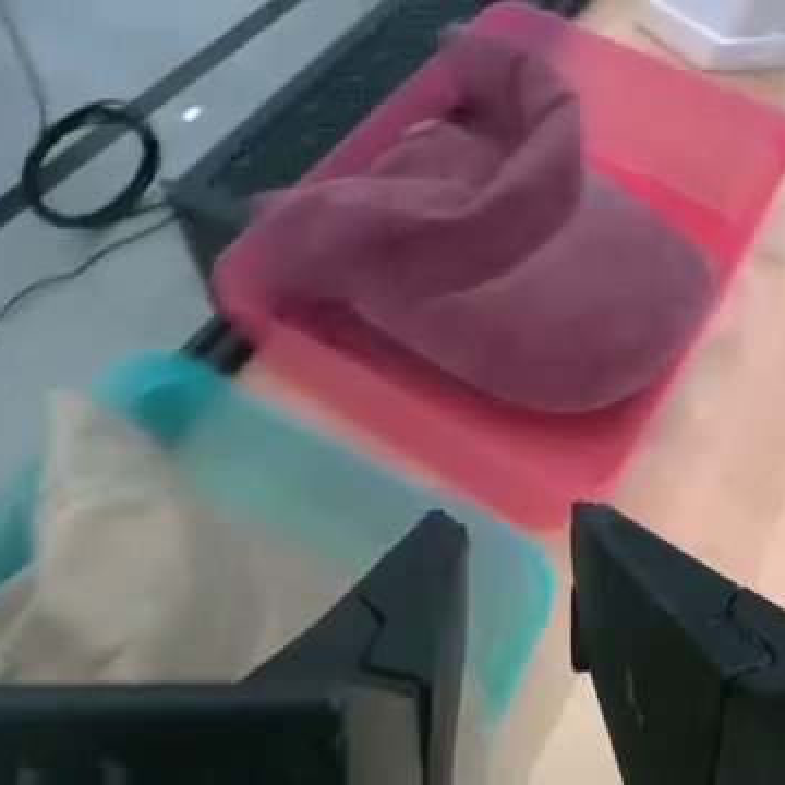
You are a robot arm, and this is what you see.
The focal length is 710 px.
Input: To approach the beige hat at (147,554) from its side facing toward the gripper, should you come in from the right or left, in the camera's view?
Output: right
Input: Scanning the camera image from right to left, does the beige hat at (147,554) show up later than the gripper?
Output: yes
